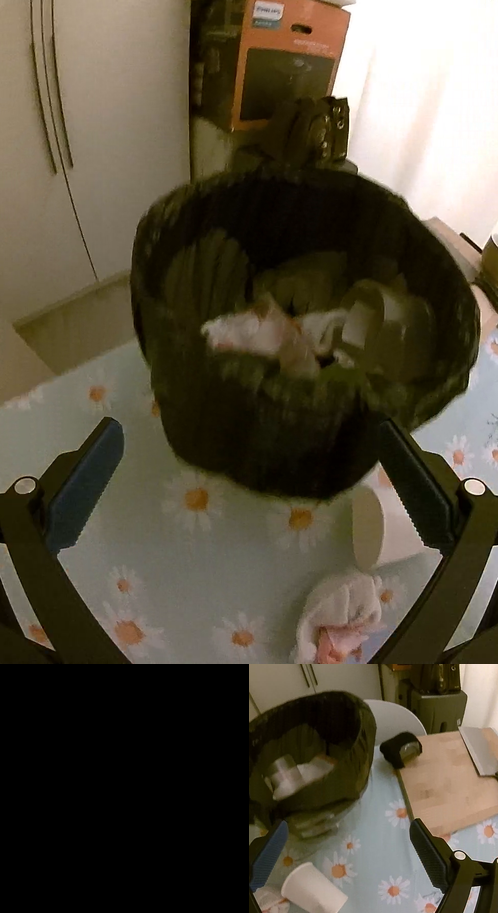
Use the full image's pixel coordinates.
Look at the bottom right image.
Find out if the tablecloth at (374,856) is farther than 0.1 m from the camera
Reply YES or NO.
YES.
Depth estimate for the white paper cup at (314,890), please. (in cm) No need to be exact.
20 cm.
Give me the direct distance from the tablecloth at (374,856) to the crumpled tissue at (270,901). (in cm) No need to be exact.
22 cm.
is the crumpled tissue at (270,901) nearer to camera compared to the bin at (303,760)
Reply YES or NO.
YES.
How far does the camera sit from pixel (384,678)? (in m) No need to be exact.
1.04 m.
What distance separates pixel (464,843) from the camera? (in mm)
277 mm.
